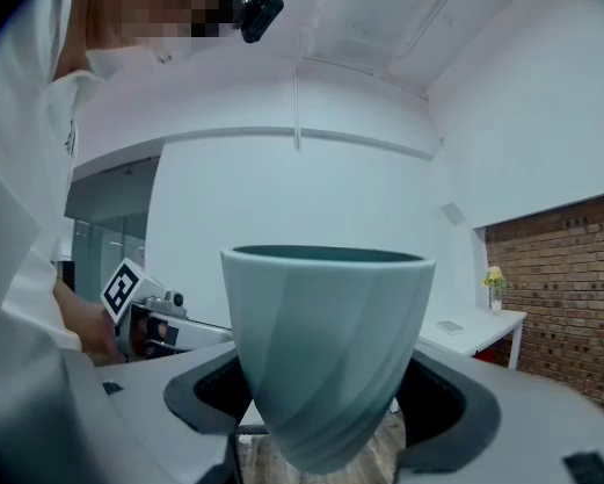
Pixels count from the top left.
Question: Please tell me the depth of the cup near column 328, row 348 as seen from the camera.
Answer: 5.1 cm

Question: What distance is point column 239, row 311 from the camera at?
Answer: 6.4 cm

Question: More than 10 cm between the camera and point column 384, row 388? Yes or no?
Answer: No

Question: Along the viewing direction, how far away is point column 422, row 306?
Answer: 5.5 cm

Question: How far is the cup near column 328, row 348 away from point column 422, row 306?
Answer: 3.9 cm

Question: Which is at a greater distance from the camera, point column 416, row 246 or point column 239, row 310?
Answer: Point column 416, row 246

Question: Estimate depth: point column 298, row 355.
Answer: 5.4 cm

Question: Compute the depth of point column 393, row 395 in camera coordinates.
Answer: 6.2 cm

